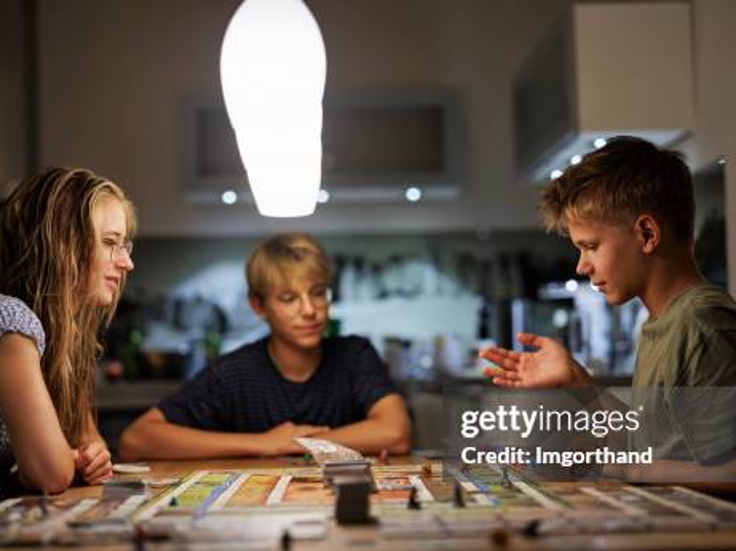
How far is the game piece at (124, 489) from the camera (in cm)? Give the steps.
Edges: (103, 488), (146, 489)
True span: about 5.7 cm
Span in pixels = sqrt((146 - 103)^2 + (489 - 488)^2) = 43 px
Focal length: about 1030 px
Distance = focal length * true span / span in pixels = 1030 * 5.7 / 43 = 136.5 cm
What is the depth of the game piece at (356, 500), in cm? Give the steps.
Edges: (354, 479), (354, 525)
True span: about 5.1 cm
Span in pixels = 525 - 479 = 46 px
Distance = focal length * true span / span in pixels = 1030 * 5.1 / 46 = 114.2 cm
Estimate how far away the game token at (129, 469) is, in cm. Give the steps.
Edges: (112, 468), (150, 468)
True span: about 6.5 cm
Span in pixels = 150 - 112 = 38 px
Distance = focal length * true span / span in pixels = 1030 * 6.5 / 38 = 176.2 cm
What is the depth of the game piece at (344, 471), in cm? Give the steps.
Edges: (322, 473), (371, 468)
True span: about 7.0 cm
Span in pixels = sqrt((371 - 322)^2 + (473 - 468)^2) = 49 px
Distance = focal length * true span / span in pixels = 1030 * 7.0 / 49 = 147.1 cm
